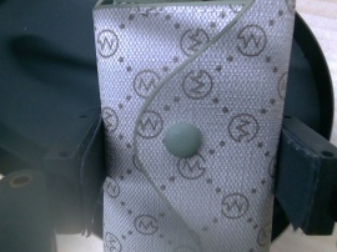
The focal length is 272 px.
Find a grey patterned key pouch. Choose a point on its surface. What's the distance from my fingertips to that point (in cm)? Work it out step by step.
Where the fingertips would meet: at (179, 131), depth ≈ 11.2 cm
Grey patterned key pouch: at (194, 130), depth ≈ 7.7 cm
Forward = object depth − fingertip depth = 7.7 − 11.2 = -3.5 cm
Right of the fingertips ≈ 0.1 cm
Down from the fingertips ≈ -0.3 cm
Distance = √(forward² + right² + down²) = √((-3.5)² + 0.1² + (-0.3)²) = 3.5 cm
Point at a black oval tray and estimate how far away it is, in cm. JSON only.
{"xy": [6, 74], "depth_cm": 22.7}
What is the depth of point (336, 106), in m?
0.13
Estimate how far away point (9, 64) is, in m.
0.23
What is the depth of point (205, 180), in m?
0.08
